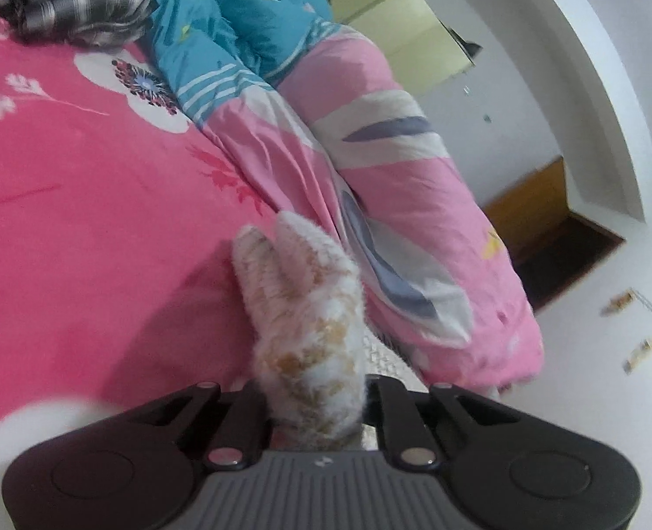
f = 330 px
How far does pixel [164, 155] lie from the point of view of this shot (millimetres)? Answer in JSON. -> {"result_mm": 327}
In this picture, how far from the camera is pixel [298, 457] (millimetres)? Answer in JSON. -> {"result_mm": 59}
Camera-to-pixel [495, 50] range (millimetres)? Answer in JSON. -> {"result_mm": 2002}
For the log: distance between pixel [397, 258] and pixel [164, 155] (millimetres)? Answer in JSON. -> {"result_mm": 377}
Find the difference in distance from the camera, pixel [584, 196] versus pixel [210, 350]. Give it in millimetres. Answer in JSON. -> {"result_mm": 2179}
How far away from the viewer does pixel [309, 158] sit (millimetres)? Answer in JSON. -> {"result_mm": 508}
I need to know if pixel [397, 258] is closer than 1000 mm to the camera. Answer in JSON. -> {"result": true}
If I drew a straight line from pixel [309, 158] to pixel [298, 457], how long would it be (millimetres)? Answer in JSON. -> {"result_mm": 497}
